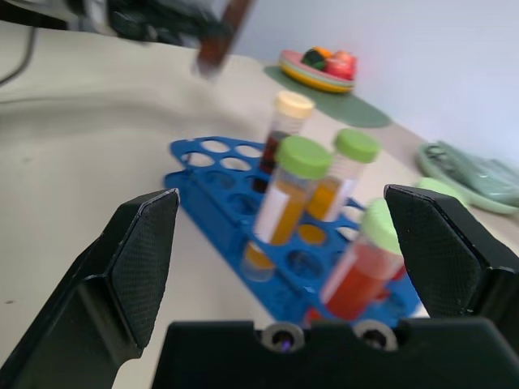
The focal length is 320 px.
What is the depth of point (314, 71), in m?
0.723
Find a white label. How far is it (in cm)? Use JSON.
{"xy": [276, 198], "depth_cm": 21.8}
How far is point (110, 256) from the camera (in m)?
0.064
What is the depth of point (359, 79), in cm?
76.1
